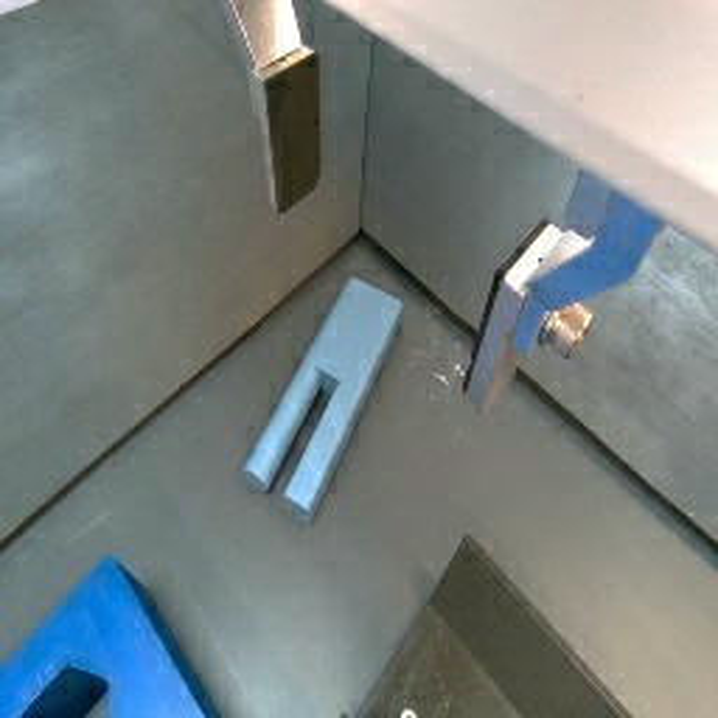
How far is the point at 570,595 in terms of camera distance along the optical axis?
0.27 meters

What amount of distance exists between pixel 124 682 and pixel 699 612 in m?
0.33

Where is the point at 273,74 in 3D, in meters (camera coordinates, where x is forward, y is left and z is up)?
(0.143, 0.025, 0.071)

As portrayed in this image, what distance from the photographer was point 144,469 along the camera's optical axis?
0.31 meters

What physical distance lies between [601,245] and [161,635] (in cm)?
23.6

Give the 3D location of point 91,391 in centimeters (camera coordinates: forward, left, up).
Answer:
(30.0, 17.9, -1.5)

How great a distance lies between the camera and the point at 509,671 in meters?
0.24

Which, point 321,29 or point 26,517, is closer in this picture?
point 26,517

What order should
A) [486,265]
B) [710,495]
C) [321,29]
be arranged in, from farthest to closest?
[321,29] → [486,265] → [710,495]

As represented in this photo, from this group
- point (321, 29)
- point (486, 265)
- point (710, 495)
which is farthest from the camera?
point (321, 29)

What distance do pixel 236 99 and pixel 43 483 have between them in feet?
0.82

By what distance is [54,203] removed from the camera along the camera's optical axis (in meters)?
0.28

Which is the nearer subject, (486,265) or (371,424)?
(371,424)

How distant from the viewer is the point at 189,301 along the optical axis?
33.2cm

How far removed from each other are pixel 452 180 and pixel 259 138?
161 millimetres

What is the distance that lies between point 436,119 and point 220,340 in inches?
9.02

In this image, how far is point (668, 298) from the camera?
290 mm

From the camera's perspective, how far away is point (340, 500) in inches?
11.77

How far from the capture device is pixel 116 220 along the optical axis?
30.4 centimetres

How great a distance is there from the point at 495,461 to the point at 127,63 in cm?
33.3

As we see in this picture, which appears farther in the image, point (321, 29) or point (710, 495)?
point (321, 29)

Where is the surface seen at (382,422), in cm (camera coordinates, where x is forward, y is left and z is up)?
(32.7, -2.4, -3.3)

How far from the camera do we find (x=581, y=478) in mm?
306
